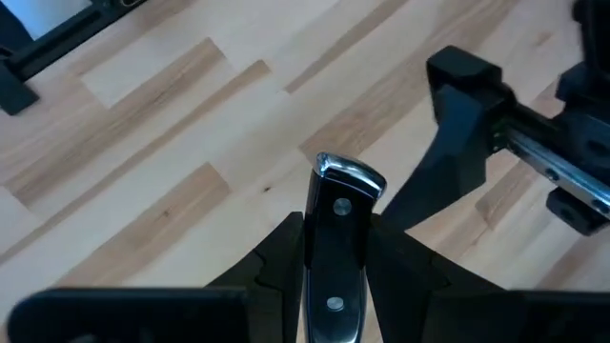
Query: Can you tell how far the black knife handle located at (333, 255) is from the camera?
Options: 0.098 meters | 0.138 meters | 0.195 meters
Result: 0.098 meters
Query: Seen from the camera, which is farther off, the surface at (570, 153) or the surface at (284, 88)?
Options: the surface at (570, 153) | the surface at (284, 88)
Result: the surface at (284, 88)
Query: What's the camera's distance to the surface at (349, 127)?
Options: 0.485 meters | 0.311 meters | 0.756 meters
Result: 0.311 meters
